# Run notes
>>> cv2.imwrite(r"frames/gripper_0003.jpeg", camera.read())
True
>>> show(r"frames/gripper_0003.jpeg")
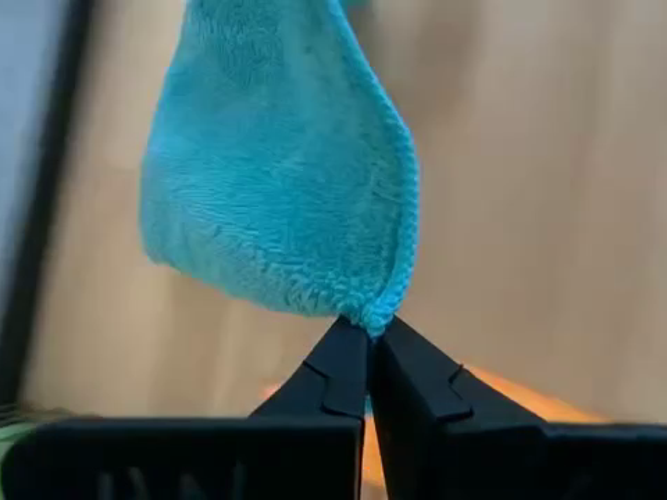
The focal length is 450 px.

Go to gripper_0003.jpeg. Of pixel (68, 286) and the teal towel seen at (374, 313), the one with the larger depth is pixel (68, 286).
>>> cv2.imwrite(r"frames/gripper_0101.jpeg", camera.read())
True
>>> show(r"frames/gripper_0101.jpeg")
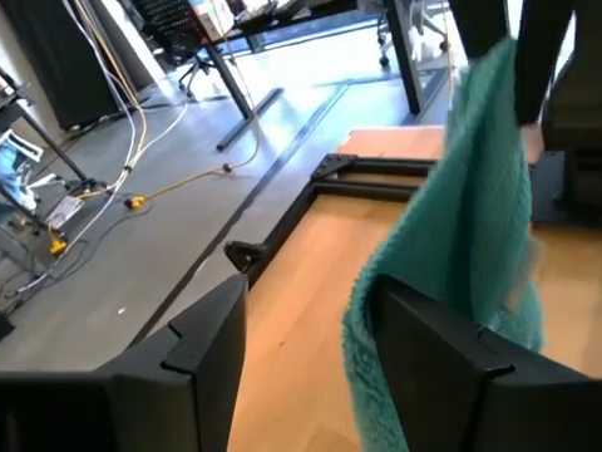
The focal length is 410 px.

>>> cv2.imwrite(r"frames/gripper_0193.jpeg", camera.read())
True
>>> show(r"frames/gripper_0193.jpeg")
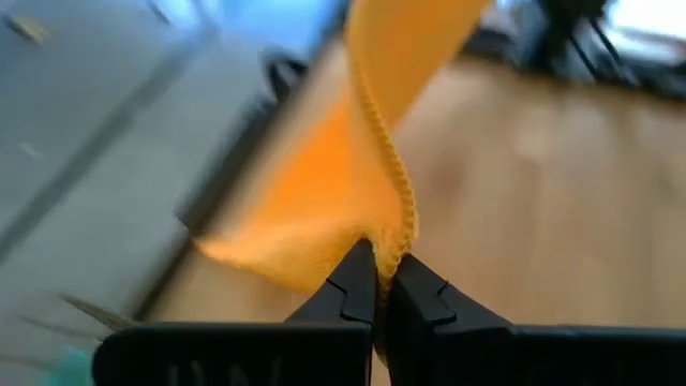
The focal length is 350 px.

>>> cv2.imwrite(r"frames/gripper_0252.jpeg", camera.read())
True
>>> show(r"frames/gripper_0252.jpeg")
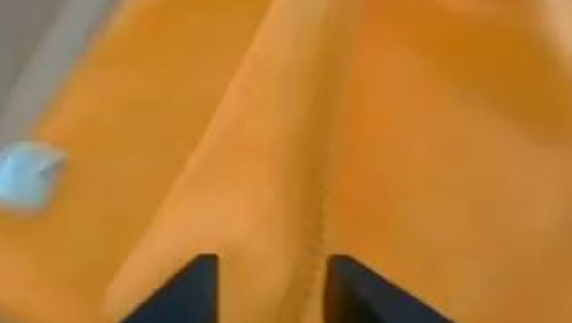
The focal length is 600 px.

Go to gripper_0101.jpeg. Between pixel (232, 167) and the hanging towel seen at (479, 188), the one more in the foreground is the hanging towel seen at (479, 188).
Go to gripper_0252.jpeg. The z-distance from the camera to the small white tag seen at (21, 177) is 7.1in.
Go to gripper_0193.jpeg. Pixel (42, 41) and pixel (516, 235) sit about 110.1in from each other.
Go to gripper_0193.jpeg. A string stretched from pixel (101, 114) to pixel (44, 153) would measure 12.1in.
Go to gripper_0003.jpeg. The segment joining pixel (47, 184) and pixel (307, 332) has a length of 9.0in.
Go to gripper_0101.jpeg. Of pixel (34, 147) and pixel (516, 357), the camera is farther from pixel (34, 147).
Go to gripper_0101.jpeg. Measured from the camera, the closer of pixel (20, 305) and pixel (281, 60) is pixel (20, 305).
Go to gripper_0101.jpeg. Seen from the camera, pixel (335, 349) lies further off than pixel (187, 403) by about 15.9in.
